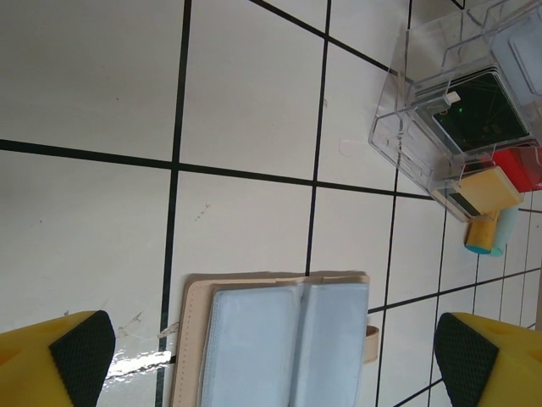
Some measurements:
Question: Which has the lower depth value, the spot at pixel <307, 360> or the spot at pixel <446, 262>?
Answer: spot at pixel <307, 360>

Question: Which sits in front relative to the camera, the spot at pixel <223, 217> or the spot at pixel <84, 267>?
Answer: spot at pixel <84, 267>

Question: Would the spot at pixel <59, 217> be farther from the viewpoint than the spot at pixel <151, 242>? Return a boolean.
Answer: False

